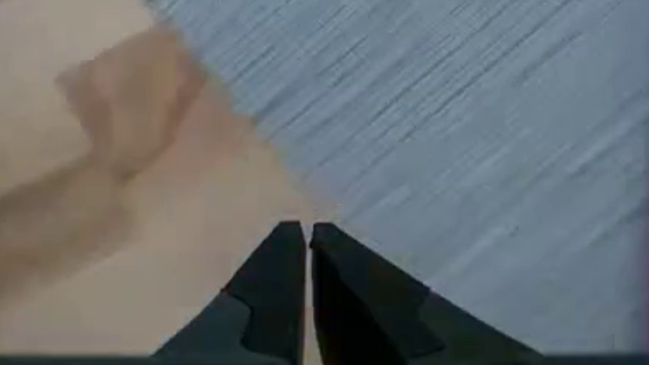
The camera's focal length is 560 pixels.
What depth would a depth sensor at the camera report for the spot at pixel (122,9)?
a: 12.8cm
b: 7.7cm
Answer:
a: 12.8cm
Depth reading at the spot at pixel (28,14)?
a: 20.9cm
b: 58.5cm
c: 35.0cm
d: 12.5cm
Answer:
d: 12.5cm
What's the distance from my viewpoint to the spot at pixel (581,134)?
a: 14.4cm
b: 31.7cm
Answer:
a: 14.4cm
Camera-to-spot at pixel (620,230) range?
a: 14.8cm
b: 7.8cm
Answer:
a: 14.8cm
At what distance from the camera does the spot at pixel (173,191) appear?
a: 13.3cm
b: 26.4cm
Answer:
a: 13.3cm
Guess how far the spot at pixel (516,72) is from the lens.
a: 27.7cm
b: 14.1cm
Answer:
b: 14.1cm
Say how far the spot at pixel (28,14) is from the spot at pixel (603,23).
a: 14.1cm
b: 23.7cm
c: 39.7cm
Answer:
a: 14.1cm
Tell me the distance from the viewpoint to the spot at pixel (603,23).
a: 14.2cm
b: 28.1cm
Answer:
a: 14.2cm
